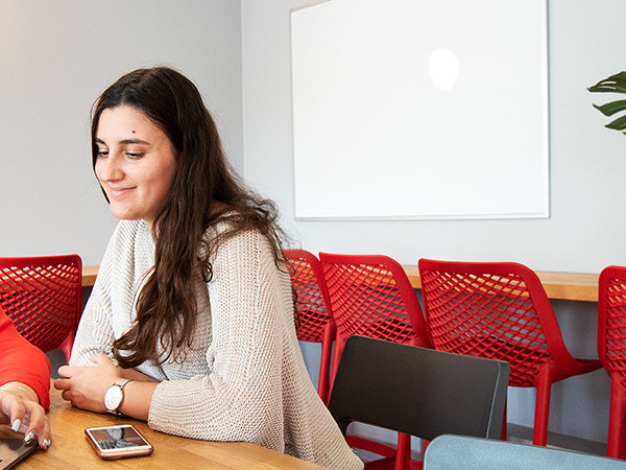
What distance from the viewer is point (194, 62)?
465 cm

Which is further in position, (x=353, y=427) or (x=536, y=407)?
(x=353, y=427)

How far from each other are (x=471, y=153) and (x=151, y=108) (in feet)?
8.69

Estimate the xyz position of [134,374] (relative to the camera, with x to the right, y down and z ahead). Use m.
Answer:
(-0.28, 0.22, 1.37)

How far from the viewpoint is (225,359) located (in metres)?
1.23

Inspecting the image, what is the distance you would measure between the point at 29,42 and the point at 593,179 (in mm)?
2542

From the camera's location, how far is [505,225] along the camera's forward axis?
146 inches

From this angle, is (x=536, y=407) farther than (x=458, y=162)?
No

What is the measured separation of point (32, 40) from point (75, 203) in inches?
30.9

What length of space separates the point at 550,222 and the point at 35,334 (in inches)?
80.1

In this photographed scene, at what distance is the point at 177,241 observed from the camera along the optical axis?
51.4 inches

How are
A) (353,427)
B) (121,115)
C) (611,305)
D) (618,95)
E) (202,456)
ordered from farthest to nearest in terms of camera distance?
1. (353,427)
2. (618,95)
3. (611,305)
4. (121,115)
5. (202,456)

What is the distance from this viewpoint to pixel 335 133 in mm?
4374

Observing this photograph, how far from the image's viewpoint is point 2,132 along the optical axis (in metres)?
3.89

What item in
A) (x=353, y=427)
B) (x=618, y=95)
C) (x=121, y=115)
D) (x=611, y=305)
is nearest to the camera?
(x=121, y=115)

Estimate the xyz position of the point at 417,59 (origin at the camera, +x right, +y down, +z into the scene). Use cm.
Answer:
(47, -79, 398)

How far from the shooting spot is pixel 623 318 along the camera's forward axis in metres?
2.44

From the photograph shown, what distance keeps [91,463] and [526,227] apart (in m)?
2.86

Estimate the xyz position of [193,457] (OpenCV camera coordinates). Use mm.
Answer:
(-147, 272, 1064)

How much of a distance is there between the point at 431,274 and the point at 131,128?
64.4 inches

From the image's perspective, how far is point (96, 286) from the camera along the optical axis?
4.97 feet

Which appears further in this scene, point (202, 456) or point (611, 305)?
point (611, 305)

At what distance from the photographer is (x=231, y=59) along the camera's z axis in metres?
4.83
